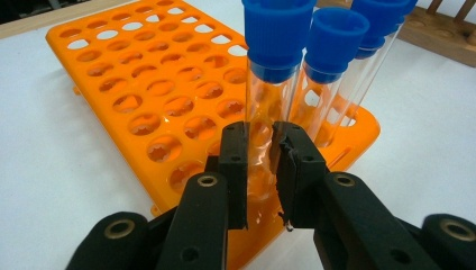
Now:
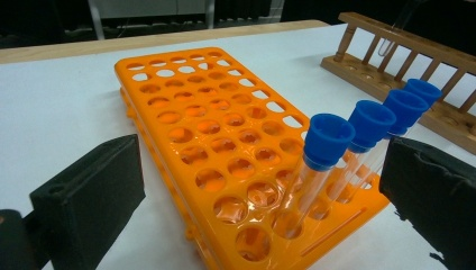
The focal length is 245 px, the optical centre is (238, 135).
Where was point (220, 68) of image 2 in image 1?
[172, 17]
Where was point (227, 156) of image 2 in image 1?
[184, 118]
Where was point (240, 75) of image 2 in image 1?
[197, 22]
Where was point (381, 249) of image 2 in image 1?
[375, 187]
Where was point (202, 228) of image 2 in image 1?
[159, 206]
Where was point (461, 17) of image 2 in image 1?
out of view
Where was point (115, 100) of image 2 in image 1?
[64, 78]
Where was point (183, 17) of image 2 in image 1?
out of view
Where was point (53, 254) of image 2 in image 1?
on the gripper
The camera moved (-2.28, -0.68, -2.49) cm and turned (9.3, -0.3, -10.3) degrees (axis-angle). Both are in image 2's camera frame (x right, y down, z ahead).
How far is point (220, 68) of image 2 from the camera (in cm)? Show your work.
In image 1: (172, 17)
Lens distortion: small
With the camera's turn undone = (172, 17) rotated by (-9.3, 0.3, 10.3) degrees = (195, 54)
Shift in x = 195 - 220 = -25 px
Pixels from centre = 195 - 238 = -43 px
Depth = (focal length * move right - pixels from centre * move ahead) / shift = (245 * (-2.28) - (-43) * (-2.49)) / (-25) = (-558.6 - 107.07) / (-25) = -665.67 / (-25) = 26.6 cm
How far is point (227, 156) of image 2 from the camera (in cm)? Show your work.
In image 1: (184, 118)
Lens distortion: small
With the camera's turn undone = (184, 118) rotated by (-9.3, 0.3, 10.3) degrees = (186, 148)
Shift in x = 186 - 227 = -41 px
Pixels from centre = 186 - 238 = -52 px
Depth = (focal length * move right - pixels from centre * move ahead) / shift = (245 * (-2.28) - (-52) * (-2.49)) / (-41) = (-558.6 - 129.48) / (-41) = -688.08 / (-41) = 16.8 cm
